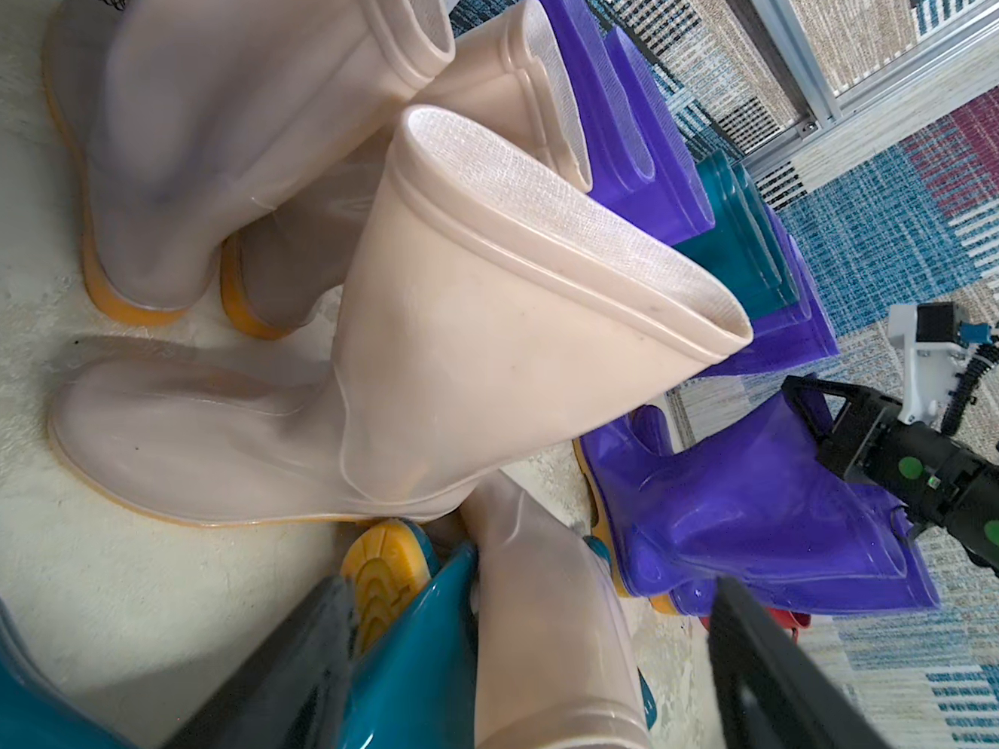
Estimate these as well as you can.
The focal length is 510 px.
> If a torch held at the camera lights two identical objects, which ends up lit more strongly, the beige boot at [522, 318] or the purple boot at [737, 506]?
The beige boot.
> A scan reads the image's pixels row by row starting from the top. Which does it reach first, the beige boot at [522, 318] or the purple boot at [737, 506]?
The beige boot.
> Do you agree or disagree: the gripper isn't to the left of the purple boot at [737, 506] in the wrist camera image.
Disagree.
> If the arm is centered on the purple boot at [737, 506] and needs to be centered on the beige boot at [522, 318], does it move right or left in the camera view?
Left.
